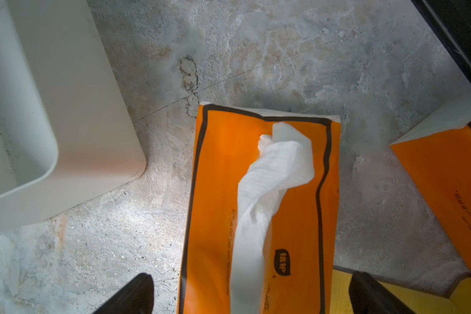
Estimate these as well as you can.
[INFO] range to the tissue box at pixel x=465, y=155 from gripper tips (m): 0.15
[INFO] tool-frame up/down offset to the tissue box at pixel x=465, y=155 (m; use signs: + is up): 0.04
